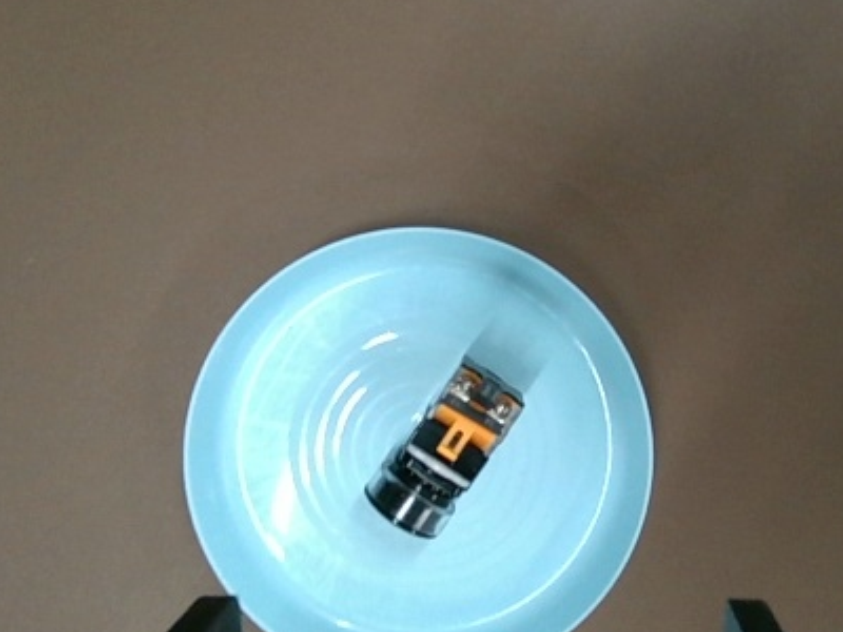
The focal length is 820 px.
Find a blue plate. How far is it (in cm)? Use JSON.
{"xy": [329, 363], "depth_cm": 33.2}
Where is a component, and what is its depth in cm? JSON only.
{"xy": [433, 468], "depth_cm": 30.4}
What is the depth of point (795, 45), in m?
0.34
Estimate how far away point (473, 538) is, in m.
0.34
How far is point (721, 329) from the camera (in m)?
0.35
